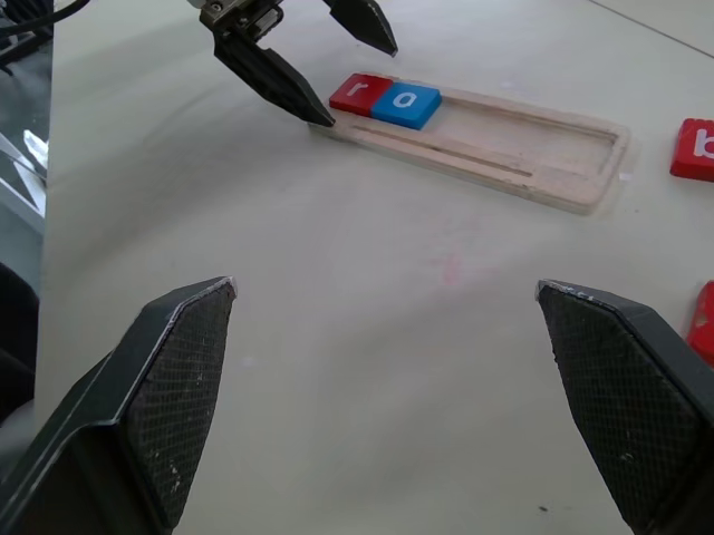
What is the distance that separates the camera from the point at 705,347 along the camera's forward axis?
5.42 inches

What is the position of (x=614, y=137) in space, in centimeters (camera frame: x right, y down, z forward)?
(12.4, -6.2, 20.5)

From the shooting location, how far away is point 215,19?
9.56 inches

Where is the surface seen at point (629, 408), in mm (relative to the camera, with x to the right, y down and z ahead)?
(44, 22, 68)

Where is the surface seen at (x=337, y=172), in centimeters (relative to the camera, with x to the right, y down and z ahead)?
(-0.8, -5.3, 24.0)

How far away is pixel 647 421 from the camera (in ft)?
0.21

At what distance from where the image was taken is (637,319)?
7.1 cm

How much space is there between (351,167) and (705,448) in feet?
0.67

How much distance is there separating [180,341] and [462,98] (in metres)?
0.22

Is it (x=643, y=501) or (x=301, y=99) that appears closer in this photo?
(x=643, y=501)

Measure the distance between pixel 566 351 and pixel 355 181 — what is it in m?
0.16

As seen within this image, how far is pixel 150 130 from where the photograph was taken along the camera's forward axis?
32.2 cm

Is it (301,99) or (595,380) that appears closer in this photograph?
(595,380)

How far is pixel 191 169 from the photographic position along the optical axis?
0.28m

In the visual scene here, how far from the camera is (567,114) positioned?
22.0 centimetres

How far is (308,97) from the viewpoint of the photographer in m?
0.25

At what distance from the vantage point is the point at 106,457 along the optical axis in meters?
0.06

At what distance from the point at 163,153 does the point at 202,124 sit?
34 mm

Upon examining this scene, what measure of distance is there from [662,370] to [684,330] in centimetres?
11.3

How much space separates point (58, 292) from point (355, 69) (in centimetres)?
22.9

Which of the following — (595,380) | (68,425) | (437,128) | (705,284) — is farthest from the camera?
(437,128)

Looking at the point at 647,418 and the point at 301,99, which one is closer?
the point at 647,418

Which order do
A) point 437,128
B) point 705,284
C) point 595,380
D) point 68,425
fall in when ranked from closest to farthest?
point 68,425 < point 595,380 < point 705,284 < point 437,128
